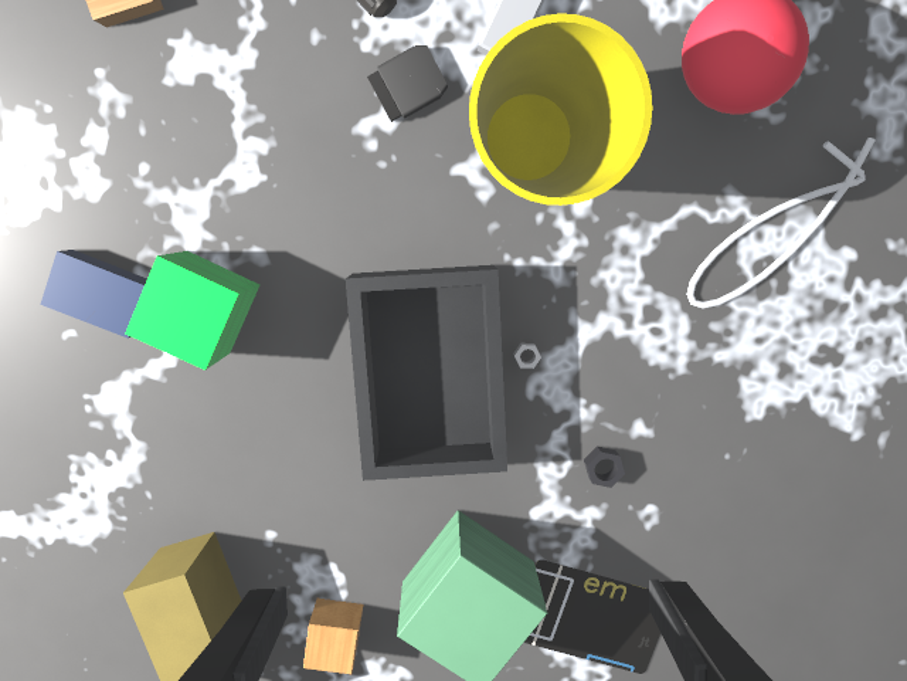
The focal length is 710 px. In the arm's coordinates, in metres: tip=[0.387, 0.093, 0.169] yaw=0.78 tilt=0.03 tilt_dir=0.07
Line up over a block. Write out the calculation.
Block: at (471, 600)
Where the gripper would land: (449, 335)
Gap right in the picture ≈ 0.008 m
Gap up in the picture ≈ -0.127 m
Picture right, in the arm's axes = (cos(yaw), sin(yaw)) = (cos(0.78), sin(0.78)) = (0.711, 0.703)
Picture up, in the arm's axes = (-sin(yaw), cos(yaw)) = (-0.703, 0.711)
Move = gap right × picture right + gap up × picture up = 0.008 × (0.711, 0.703) + (-0.127) × (-0.703, 0.711) = (0.095, -0.085) m
Goal = tip + move = (0.387, 0.093) + (0.095, -0.085) = (0.482, 0.008) m
Distance to move = √(0.095² + (-0.085)²) = 0.127 m
Lined up before the move (within 0.02 m)? 0.127 ≥ 0.02, so no
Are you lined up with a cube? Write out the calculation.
Cube: at (192, 308)
Where the gripper would land: (449, 335)
Gap right in the picture ≈ -0.125 m
Gap up in the picture ≈ 0.024 m
Picture right, in the arm's axes = (cos(yaw), sin(yaw)) = (cos(0.78), sin(0.78)) = (0.711, 0.703)
Picture up, in the arm's axes = (-sin(yaw), cos(yaw)) = (-0.703, 0.711)
Move = gap right × picture right + gap up × picture up = -0.125 × (0.711, 0.703) + 0.024 × (-0.703, 0.711) = (-0.106, -0.071) m
Goal = tip + move = (0.387, 0.093) + (-0.106, -0.071) = (0.281, 0.022) m
Distance to move = √((-0.106)² + (-0.071)²) = 0.128 m
Lined up (within 0.02 m)? 0.128 ≥ 0.02, so no
